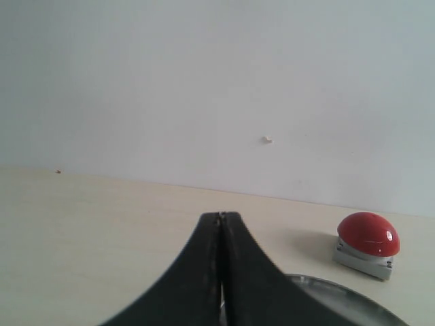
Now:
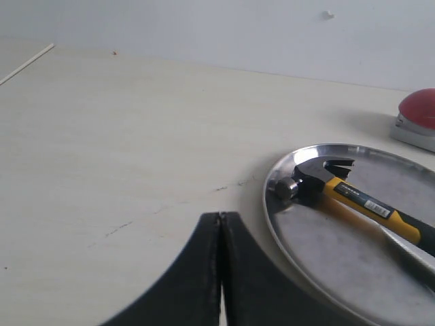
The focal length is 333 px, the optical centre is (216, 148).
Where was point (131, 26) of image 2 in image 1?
[78, 145]
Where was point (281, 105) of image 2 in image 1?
hidden
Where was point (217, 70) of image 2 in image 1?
[164, 188]
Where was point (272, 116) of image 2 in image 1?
hidden
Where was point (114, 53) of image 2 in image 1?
[58, 171]
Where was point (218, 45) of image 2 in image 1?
[166, 163]
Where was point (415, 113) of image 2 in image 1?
[353, 236]
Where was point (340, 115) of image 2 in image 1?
[284, 236]
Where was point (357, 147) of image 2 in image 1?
[301, 276]
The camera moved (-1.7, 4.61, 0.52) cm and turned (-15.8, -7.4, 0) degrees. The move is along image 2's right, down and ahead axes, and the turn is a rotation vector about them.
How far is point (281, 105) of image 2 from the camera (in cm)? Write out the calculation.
In image 1: hidden, so can't triangulate
Depth ≈ 55.0 cm
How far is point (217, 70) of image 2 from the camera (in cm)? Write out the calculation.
In image 1: (164, 188)
Lens distortion: small
With the camera's turn undone = (164, 188) rotated by (15.8, 7.4, 0) degrees = (208, 95)
Parallax in y = 95 - 70 = 25 px
Pixels from centre = 95 - 148 = -53 px
Depth = (focal length * move down - pixels from centre * move ahead) / parallax = (333 * 4.61 - (-53) * 0.52) / 25 = (1535.13 - (-27.56)) / 25 = 1562.69 / 25 = 62.5 cm
